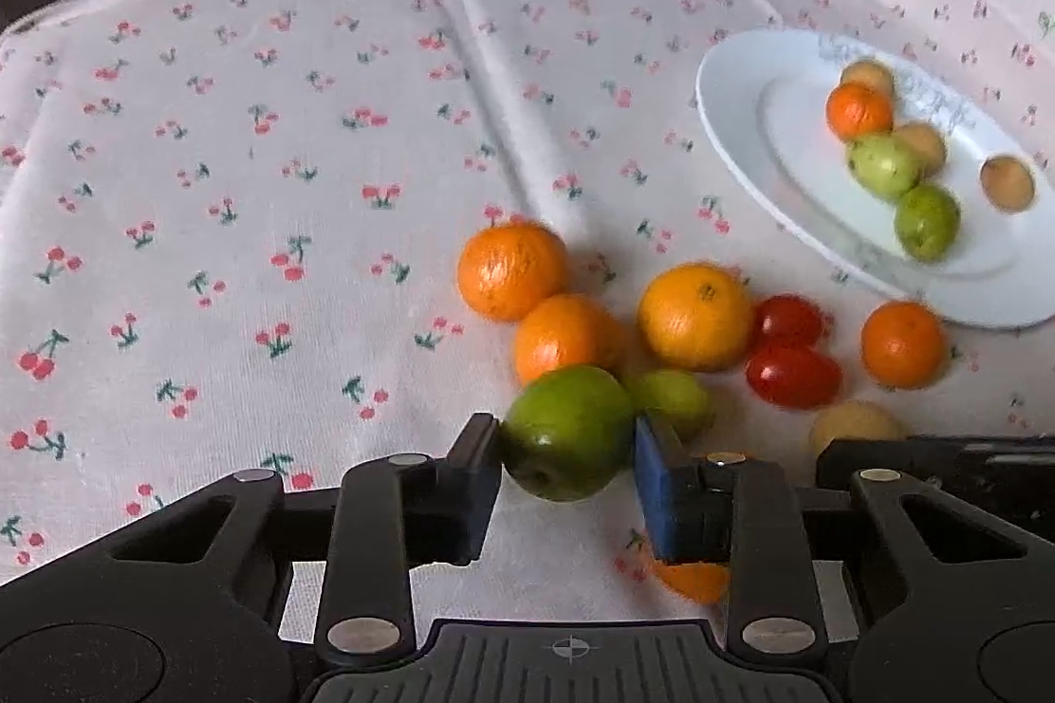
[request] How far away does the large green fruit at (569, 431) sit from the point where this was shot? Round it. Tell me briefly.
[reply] It's about 14 cm away.
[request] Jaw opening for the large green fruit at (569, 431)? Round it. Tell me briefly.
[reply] Around 3 cm across.
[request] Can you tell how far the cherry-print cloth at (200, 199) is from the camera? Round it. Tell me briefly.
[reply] The depth is 22 cm.
